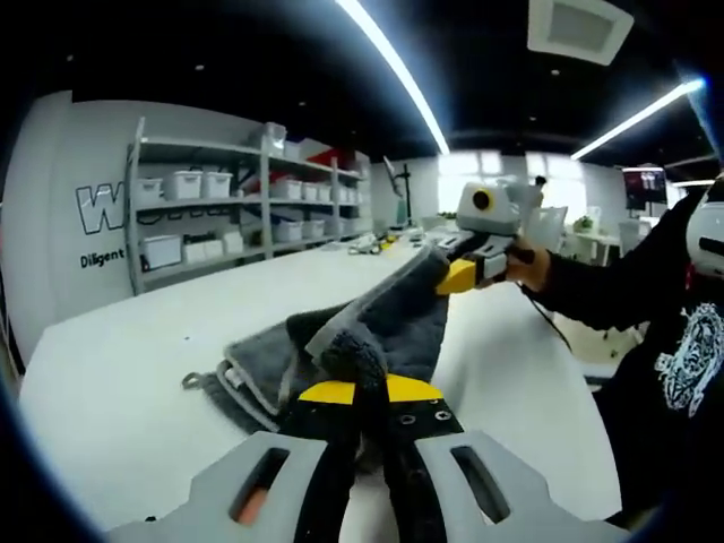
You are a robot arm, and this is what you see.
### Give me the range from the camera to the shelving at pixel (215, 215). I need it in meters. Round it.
That's 2.44 meters.

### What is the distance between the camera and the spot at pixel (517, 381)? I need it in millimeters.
Maybe 213 millimeters.

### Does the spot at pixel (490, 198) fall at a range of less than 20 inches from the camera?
Yep.

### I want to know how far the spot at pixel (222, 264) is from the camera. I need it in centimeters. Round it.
258 centimeters, roughly.

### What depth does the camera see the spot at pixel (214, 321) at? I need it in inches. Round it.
It's about 16 inches away.

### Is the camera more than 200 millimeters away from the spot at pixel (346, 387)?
Nope.

